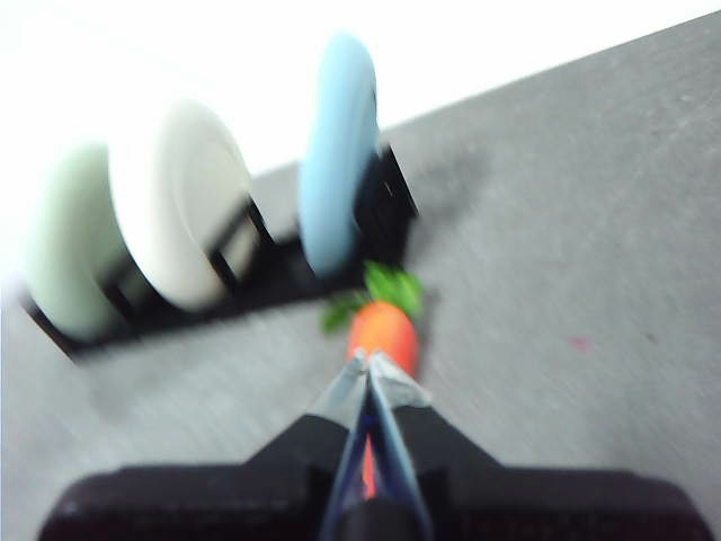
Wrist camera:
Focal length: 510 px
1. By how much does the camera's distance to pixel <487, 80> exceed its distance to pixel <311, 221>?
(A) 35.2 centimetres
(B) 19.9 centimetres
A
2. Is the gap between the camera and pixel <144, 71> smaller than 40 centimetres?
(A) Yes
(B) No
B
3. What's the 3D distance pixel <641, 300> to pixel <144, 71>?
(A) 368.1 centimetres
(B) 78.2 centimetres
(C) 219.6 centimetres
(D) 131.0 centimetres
B
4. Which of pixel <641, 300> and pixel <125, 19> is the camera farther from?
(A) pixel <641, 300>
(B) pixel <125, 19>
B
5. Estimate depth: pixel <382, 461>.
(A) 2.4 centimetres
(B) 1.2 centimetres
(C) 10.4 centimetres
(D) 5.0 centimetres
C
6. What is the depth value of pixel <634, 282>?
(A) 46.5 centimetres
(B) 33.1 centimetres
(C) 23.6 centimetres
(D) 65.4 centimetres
B
